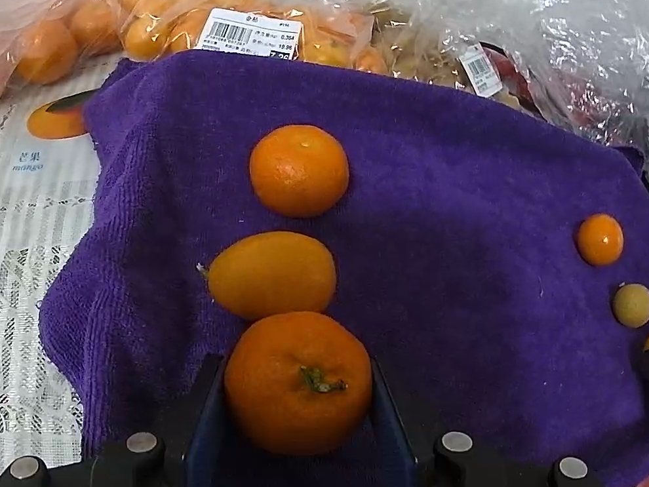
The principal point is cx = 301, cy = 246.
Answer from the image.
[request] Hey, could you tell me where the stemmed mandarin sits relative to the gripper camera? Give me x, y, z in centimetres, with the axes defined as x right, y down, z forward.
[reply] (0.0, 3.0, 9.9)
[request] In centimetres, what is the displacement from the camera's optical center to the oval kumquat? Use the axes x right, y down, z forward.
[reply] (-0.8, 0.4, 12.4)
